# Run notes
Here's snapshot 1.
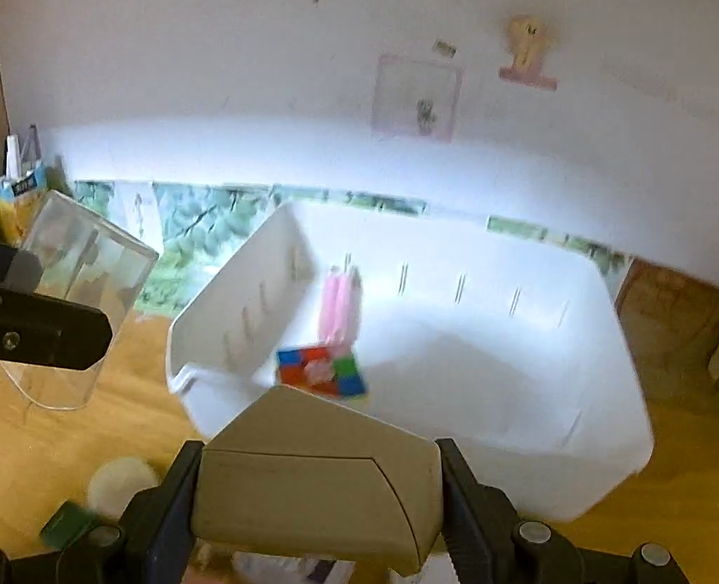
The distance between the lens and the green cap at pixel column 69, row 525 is 18.2 centimetres.
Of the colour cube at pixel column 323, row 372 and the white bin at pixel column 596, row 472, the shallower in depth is the white bin.
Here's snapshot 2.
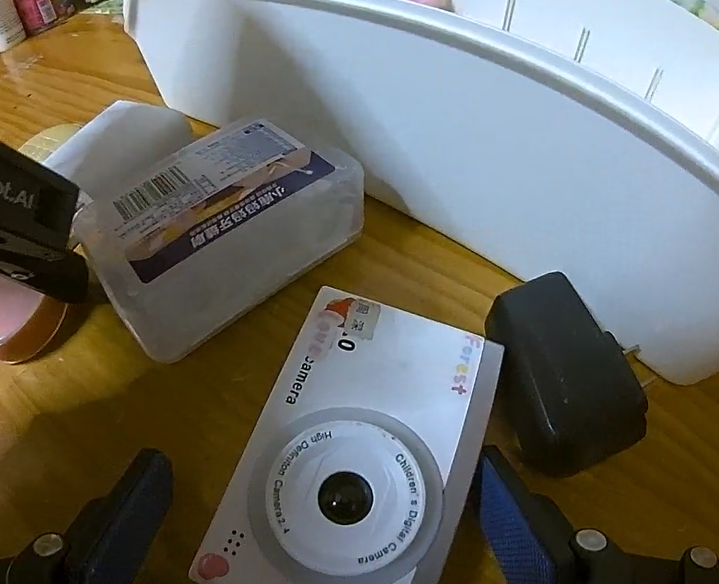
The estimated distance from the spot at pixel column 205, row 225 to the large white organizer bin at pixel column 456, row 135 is 7.7 centimetres.
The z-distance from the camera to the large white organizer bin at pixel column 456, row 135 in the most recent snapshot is 12.0 centimetres.
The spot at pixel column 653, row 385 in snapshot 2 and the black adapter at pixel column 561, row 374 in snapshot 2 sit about 6.1 centimetres from each other.
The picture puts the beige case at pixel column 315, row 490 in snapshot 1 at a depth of 9.2 centimetres.
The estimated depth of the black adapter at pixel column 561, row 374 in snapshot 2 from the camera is 10.9 centimetres.
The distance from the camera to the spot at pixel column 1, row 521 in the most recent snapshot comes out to 9.3 centimetres.
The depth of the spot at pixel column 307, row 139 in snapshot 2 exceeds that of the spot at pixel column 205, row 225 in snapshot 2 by 2.4 centimetres.
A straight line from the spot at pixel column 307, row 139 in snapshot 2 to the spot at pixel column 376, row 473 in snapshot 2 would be 10.9 centimetres long.
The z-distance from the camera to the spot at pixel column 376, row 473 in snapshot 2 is 9.2 centimetres.
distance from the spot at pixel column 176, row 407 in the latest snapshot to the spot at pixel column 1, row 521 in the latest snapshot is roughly 8.0 centimetres
